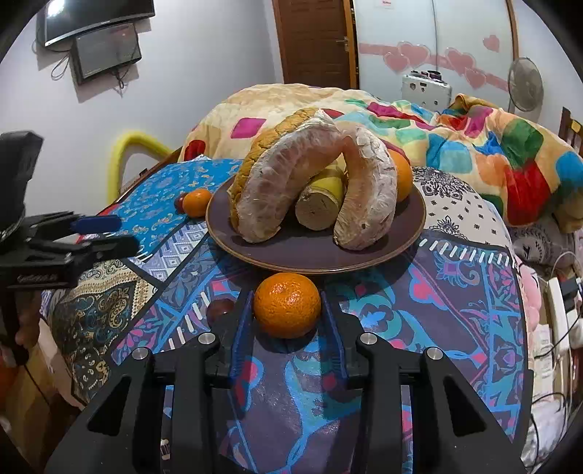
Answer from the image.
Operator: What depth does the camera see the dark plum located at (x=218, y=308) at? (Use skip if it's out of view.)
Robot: 13 cm
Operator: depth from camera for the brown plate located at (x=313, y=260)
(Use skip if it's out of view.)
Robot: 14 cm
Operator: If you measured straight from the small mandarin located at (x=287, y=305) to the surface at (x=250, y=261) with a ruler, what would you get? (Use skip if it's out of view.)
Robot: 4 cm
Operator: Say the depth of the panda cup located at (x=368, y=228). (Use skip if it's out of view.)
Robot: skip
